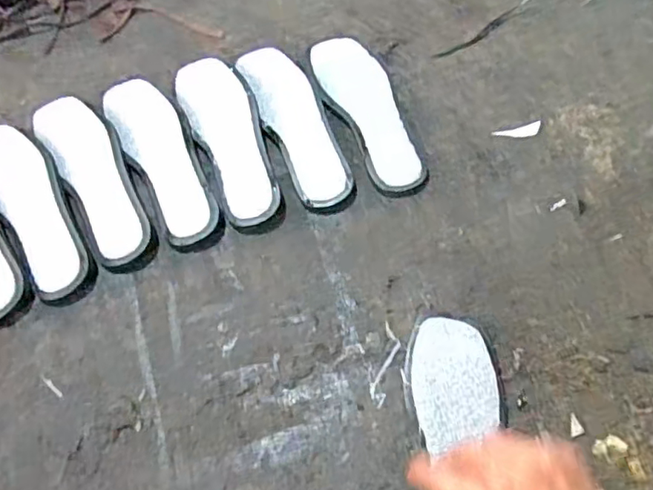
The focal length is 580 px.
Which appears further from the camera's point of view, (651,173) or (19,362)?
(651,173)

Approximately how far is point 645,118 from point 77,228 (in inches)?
24.73

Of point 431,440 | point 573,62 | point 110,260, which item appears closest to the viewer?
point 431,440

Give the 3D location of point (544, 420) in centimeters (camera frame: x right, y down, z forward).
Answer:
(19.1, 15.4, 50.8)

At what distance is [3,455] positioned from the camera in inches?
19.77

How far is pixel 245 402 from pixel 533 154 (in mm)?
396

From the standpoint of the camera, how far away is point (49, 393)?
0.53 meters

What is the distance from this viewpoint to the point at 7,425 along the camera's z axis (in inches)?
20.25

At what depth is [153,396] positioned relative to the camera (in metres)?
0.52

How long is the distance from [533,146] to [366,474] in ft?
1.27

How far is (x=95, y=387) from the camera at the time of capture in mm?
527

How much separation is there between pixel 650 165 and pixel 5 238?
26.76 inches

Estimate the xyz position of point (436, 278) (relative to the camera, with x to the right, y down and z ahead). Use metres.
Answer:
(0.108, 0.033, 0.568)

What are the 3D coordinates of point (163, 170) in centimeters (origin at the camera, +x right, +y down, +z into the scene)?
(-17.3, -7.9, 61.7)

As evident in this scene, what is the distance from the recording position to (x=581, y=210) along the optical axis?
0.60m

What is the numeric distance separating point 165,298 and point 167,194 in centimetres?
11.3

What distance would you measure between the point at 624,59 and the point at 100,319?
0.66m

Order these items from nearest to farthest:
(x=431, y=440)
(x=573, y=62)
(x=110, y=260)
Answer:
1. (x=431, y=440)
2. (x=110, y=260)
3. (x=573, y=62)

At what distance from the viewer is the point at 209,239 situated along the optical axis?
1.943 ft

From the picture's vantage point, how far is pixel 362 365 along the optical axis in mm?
533

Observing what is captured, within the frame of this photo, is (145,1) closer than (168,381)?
No

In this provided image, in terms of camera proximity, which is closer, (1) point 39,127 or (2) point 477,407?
(2) point 477,407

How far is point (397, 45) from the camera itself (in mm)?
709
